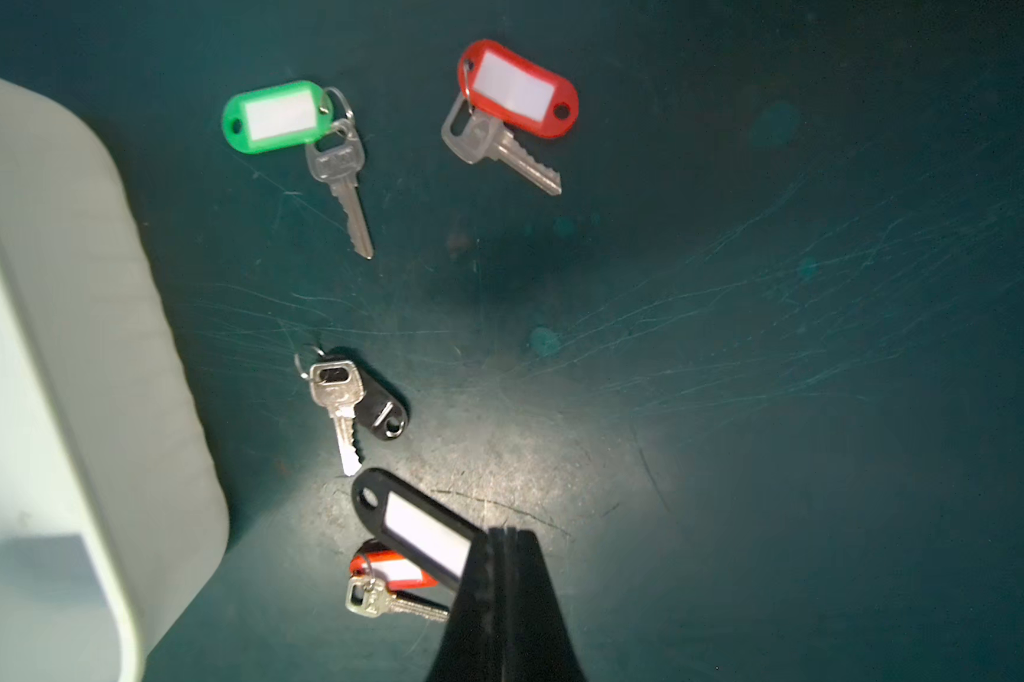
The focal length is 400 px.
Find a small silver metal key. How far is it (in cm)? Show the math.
Location: (484, 139)
Opposite edges: (447, 116), (560, 193)
Size in pixels = √((560 - 447)² + (193 - 116)²) = 137 px
Actual size ≈ 5.6 cm
Depth = focal length × actual size / size in pixels = 400 × 5.6 / 137 = 16.4 cm
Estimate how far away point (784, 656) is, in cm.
19.3
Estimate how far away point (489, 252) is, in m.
0.173
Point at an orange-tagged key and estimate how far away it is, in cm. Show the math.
Location: (524, 94)
Opposite edges: (460, 61), (574, 122)
Size in pixels = √((574 - 460)² + (122 - 61)²) = 129 px
Actual size ≈ 5.2 cm
Depth = focal length × actual size / size in pixels = 400 × 5.2 / 129 = 16.1 cm
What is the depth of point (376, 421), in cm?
18.6
